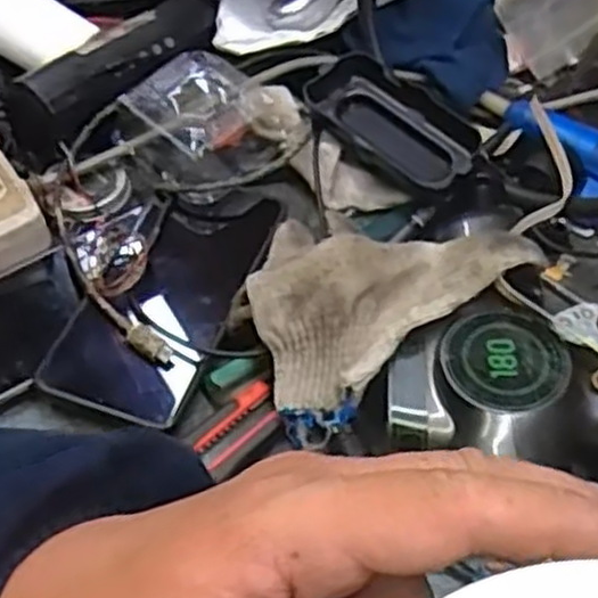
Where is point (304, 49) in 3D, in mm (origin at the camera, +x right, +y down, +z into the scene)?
(4, -163, 576)

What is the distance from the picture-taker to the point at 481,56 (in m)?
0.58

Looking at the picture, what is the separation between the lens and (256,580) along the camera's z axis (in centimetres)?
20.0

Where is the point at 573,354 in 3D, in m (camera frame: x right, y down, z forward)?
(0.127, 0.026, 0.396)

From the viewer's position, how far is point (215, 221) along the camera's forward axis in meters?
0.53

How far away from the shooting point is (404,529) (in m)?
0.20

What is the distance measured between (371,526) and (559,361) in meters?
0.22

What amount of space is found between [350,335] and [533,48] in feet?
1.00

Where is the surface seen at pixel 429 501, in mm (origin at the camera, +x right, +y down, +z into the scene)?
(31, 47, 201)

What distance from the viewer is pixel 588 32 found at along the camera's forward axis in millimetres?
639

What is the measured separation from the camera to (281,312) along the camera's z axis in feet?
1.39

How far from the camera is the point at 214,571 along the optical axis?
0.20 meters

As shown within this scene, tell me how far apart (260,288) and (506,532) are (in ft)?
0.80

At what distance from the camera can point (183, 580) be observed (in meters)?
0.20

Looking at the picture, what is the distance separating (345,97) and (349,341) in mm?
197

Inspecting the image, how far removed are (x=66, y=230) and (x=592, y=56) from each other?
377mm

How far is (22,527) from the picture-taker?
24.9 centimetres

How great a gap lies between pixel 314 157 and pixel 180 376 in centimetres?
16.0

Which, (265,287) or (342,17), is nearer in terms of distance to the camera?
(265,287)
